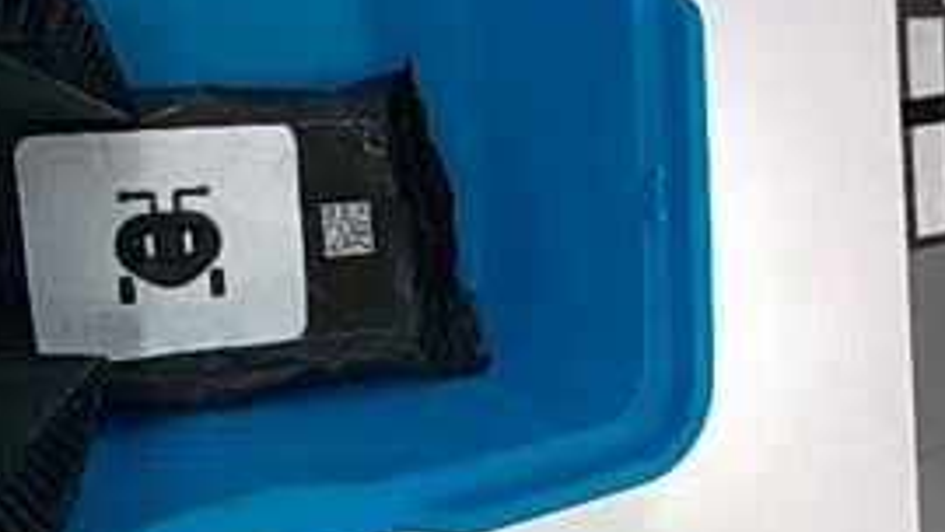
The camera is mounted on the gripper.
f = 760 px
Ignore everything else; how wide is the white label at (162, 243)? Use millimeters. Something like 68 millimeters.
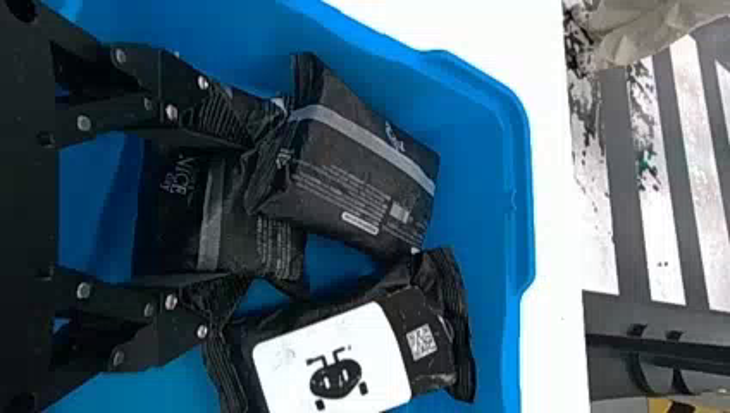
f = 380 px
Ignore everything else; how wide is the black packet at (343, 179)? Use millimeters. Something like 66 millimeters.
